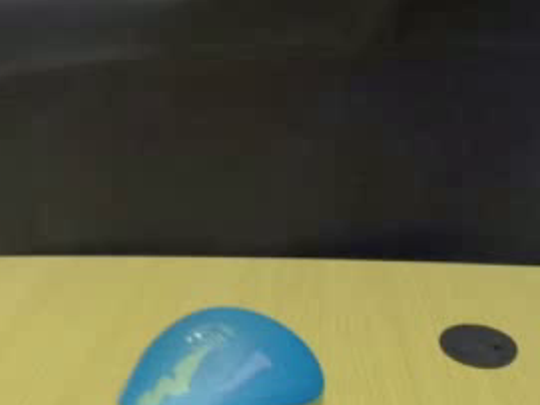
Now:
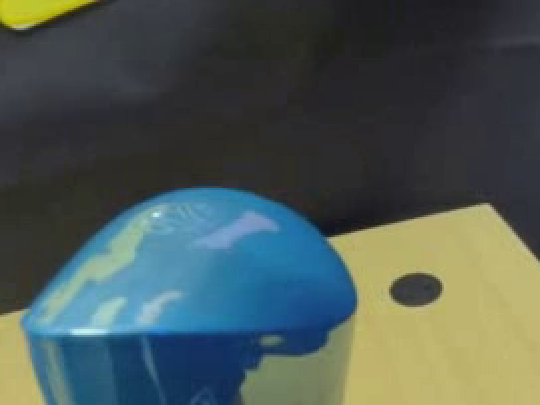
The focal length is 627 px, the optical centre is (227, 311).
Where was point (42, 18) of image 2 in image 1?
out of view
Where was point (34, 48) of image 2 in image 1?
out of view
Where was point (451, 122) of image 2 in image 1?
out of view
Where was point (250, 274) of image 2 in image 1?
moved
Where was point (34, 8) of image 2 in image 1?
out of view
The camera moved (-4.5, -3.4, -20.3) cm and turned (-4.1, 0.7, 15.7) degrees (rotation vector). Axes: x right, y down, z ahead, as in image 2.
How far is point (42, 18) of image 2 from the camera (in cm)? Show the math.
In image 1: out of view, so can't triangulate
Depth ≈ 58.2 cm
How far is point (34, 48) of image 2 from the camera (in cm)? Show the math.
In image 1: out of view, so can't triangulate
Depth ≈ 60.5 cm
